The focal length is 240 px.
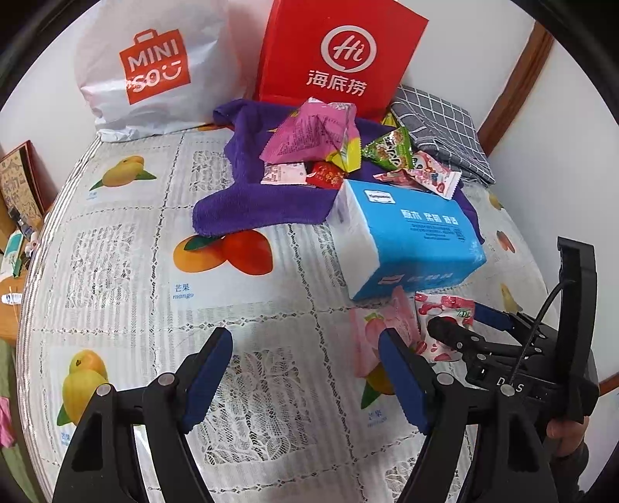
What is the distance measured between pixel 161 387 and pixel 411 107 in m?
0.580

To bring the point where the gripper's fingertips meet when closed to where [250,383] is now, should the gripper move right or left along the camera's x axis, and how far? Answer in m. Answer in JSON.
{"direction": "left", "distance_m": 0.036}

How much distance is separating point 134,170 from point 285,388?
0.927 feet

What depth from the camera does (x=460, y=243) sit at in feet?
0.620

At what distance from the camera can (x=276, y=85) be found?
0.908ft

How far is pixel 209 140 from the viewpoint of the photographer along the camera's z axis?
0.270 metres

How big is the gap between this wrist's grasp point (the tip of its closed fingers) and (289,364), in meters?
0.043

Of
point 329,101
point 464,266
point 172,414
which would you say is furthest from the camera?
point 329,101

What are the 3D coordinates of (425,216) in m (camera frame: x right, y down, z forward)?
(0.107, -0.046, 0.190)

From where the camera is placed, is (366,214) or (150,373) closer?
(150,373)

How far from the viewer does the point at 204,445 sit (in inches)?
4.40

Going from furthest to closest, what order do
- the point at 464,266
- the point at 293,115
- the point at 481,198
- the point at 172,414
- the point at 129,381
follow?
1. the point at 481,198
2. the point at 293,115
3. the point at 464,266
4. the point at 129,381
5. the point at 172,414

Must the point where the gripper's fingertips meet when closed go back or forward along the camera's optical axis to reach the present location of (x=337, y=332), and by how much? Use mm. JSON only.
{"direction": "forward", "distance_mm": 48}

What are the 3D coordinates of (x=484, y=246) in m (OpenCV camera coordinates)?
(0.298, -0.037, 0.311)

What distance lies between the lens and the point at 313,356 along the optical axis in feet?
0.538

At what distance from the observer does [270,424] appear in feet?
0.430

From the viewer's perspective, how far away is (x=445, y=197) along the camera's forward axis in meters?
0.224

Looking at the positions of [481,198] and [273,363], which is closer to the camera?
[273,363]

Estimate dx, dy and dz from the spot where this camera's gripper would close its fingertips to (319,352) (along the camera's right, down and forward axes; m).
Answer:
(0.011, 0.027, 0.036)

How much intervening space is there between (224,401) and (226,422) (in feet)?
0.048

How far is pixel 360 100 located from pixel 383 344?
0.384m

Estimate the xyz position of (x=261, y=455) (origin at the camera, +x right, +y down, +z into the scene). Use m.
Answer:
(-0.029, 0.121, 0.118)

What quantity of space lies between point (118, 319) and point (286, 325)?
13.3 centimetres

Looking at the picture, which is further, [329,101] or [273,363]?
[329,101]

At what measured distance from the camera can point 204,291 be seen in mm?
167

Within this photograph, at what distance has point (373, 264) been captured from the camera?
0.162 m

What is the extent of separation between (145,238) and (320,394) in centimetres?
19.2
